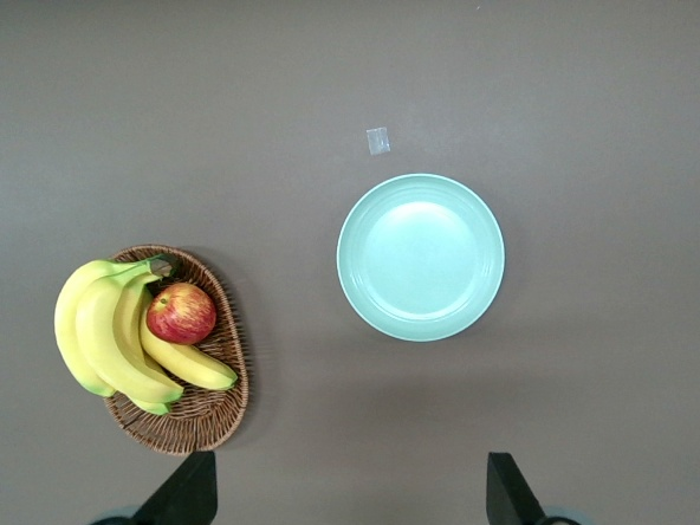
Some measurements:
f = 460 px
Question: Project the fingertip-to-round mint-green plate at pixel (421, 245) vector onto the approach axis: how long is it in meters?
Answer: 0.399

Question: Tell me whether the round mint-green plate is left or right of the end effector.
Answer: right

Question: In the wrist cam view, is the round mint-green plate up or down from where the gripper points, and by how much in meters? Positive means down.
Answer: -0.080

